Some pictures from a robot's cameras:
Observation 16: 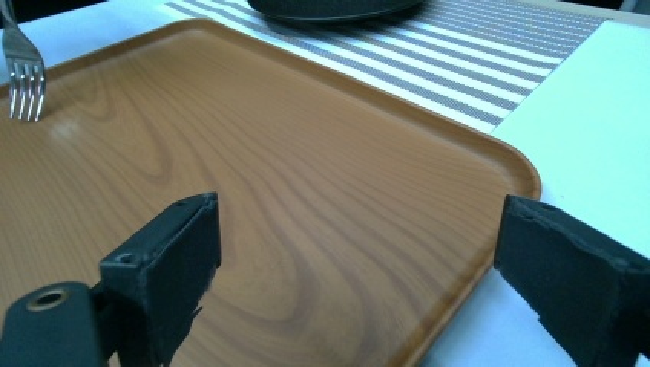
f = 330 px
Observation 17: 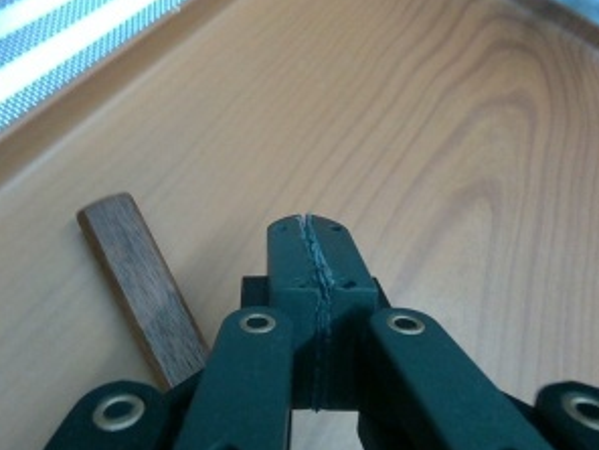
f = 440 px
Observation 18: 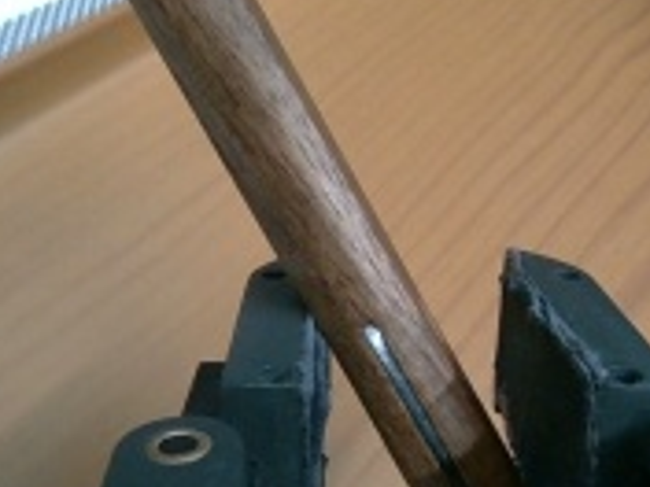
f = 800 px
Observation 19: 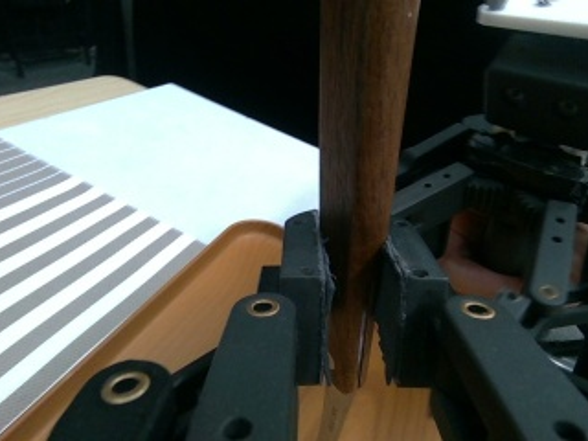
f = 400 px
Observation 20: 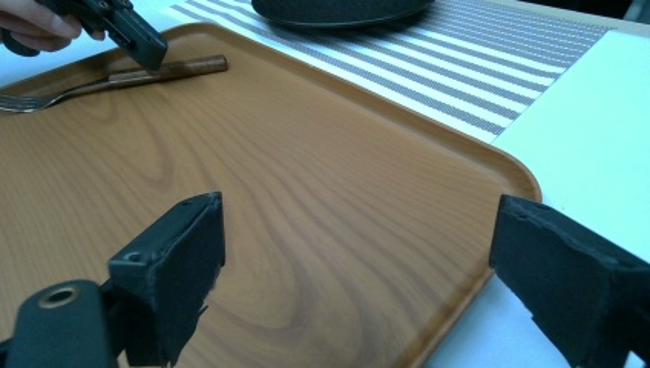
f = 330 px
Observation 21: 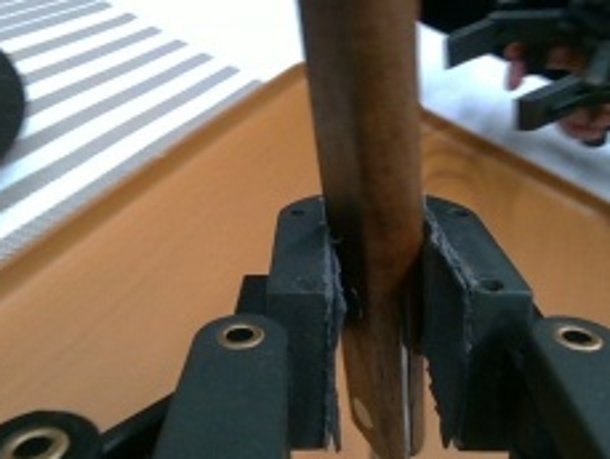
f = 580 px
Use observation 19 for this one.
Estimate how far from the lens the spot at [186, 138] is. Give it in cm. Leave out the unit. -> 45.7
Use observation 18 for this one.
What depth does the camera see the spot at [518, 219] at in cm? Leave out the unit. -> 19.4
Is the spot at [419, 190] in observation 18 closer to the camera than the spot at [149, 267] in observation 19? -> Yes.
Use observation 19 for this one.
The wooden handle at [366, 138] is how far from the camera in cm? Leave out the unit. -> 7.4
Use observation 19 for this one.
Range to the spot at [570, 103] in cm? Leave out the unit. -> 13.0
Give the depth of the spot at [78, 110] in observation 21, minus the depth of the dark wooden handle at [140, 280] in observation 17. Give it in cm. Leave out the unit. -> 21.3
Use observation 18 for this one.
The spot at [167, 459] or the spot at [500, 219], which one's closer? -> spot at [167, 459]
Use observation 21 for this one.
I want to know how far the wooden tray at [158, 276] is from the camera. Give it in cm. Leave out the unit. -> 25.3
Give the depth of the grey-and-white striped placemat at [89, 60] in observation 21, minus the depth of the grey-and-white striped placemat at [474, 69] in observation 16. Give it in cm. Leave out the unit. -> 10.2
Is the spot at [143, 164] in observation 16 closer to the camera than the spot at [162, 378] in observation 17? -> No.
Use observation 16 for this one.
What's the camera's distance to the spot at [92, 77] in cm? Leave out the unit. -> 30.7
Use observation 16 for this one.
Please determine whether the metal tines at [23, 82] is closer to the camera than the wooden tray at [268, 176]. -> No.
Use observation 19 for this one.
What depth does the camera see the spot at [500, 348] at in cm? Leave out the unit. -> 5.8
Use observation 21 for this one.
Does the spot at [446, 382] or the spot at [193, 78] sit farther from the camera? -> spot at [193, 78]
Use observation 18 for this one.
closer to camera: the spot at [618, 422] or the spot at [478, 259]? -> spot at [618, 422]
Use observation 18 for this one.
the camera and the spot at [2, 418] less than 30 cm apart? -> Yes.
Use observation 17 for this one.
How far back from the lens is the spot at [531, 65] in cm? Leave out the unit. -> 25.1
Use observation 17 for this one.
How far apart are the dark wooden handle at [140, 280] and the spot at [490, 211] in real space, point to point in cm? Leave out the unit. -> 13.8
